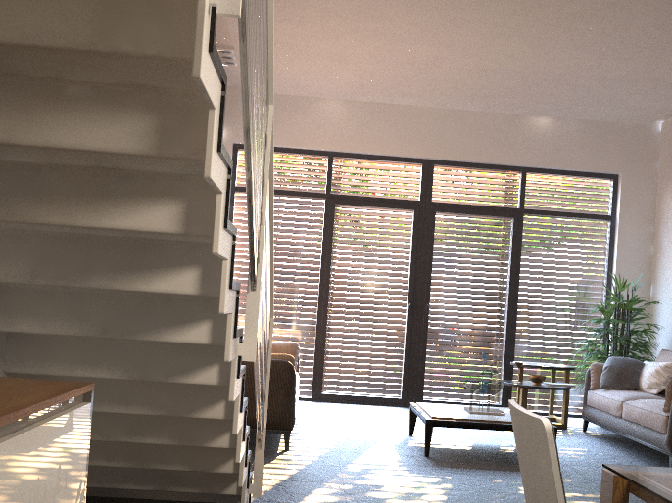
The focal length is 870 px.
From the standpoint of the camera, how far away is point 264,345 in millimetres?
4308

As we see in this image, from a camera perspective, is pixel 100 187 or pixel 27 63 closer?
pixel 27 63

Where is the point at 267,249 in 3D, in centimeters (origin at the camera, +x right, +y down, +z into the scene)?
(-31, -1, 397)

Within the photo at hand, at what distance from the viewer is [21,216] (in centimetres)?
247

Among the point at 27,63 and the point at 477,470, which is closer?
the point at 27,63

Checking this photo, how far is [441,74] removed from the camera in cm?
843

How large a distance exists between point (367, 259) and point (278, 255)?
1.04 metres

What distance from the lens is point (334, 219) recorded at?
33.4 ft

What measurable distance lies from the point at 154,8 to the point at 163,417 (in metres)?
2.38

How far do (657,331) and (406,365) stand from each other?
2907mm

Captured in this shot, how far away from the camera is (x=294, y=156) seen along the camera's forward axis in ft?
33.5

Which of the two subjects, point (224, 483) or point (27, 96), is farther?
point (224, 483)

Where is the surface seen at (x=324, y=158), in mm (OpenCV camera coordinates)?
(-129, -1089, 10214)

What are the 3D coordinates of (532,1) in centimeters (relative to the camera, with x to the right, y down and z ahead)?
(142, -181, 631)

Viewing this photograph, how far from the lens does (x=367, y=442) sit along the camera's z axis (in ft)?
23.5

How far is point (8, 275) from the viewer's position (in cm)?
275

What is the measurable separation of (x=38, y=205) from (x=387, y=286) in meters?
7.84

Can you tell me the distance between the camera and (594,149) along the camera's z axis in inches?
399

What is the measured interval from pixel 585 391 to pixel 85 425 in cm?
740

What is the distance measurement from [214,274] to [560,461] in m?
4.91

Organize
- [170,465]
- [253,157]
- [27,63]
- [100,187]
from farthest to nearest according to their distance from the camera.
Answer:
[170,465] > [253,157] > [100,187] > [27,63]

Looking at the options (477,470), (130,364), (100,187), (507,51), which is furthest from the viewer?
(507,51)

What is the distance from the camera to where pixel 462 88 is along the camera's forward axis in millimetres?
8872
